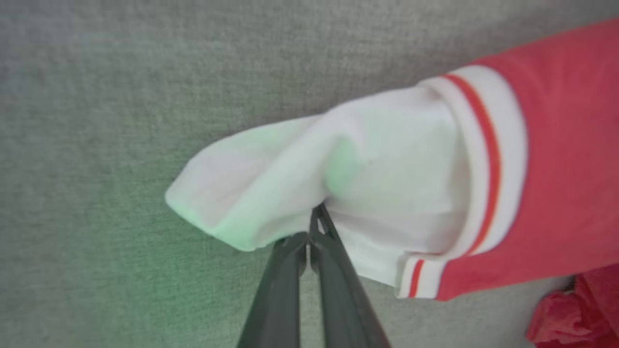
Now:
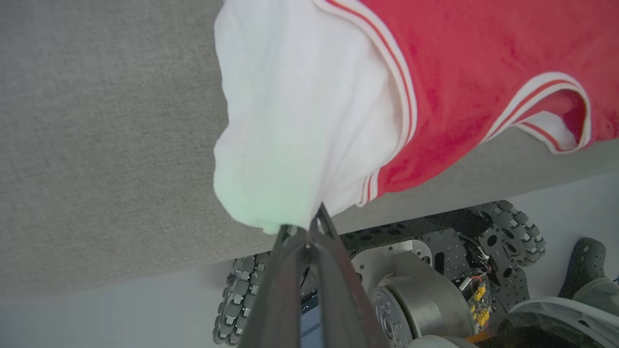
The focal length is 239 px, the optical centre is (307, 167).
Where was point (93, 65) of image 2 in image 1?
[62, 305]
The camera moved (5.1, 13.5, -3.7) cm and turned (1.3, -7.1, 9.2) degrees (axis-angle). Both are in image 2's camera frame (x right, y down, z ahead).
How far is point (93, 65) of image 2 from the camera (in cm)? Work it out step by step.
Same point in image 1: (62, 305)
Lens distortion: too large to triangulate
Depth ~ 13.9 cm
